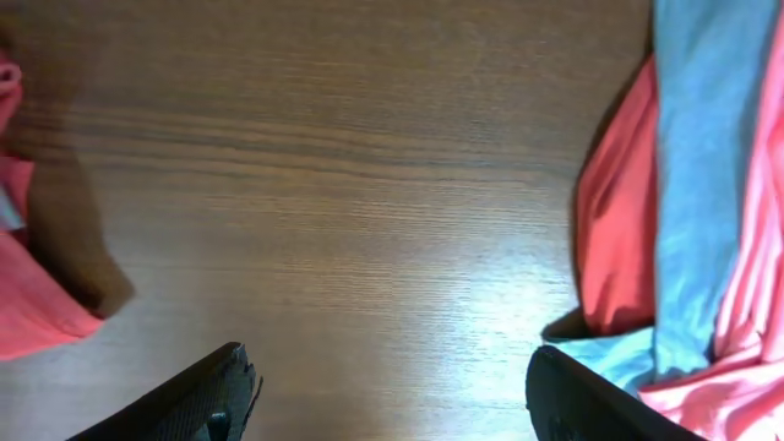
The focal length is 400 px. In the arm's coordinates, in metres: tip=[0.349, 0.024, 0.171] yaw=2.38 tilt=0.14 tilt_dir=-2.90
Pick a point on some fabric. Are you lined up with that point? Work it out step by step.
Fabric: pixel (723, 402)
Where the gripper would land: (369, 189)
Offset right in the picture ≈ 0.245 m
Offset up in the picture ≈ -0.144 m
Picture right, in the arm's axes = (cos(yaw), sin(yaw)) = (cos(2.38), sin(2.38)) = (-0.724, 0.690)
Picture up, in the arm's axes = (-sin(yaw), cos(yaw)) = (-0.690, -0.724)
Move = offset right · picture right + offset up · picture up = 0.245 · (-0.724, 0.690) + (-0.144) · (-0.690, -0.724) = (-0.078, 0.273) m
New position = tip + move = (0.349, 0.024) + (-0.078, 0.273) = (0.271, 0.297) m
Length of the move = √((-0.078)² + 0.273²) = 0.284 m
Lined up (within 0.02 m)? 0.284 ≥ 0.02, so no
